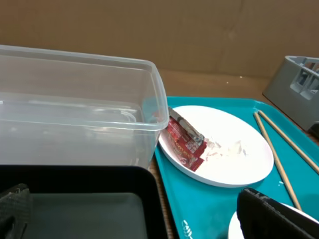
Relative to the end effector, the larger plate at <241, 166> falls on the right.
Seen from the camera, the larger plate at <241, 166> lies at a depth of thirty-three centimetres.
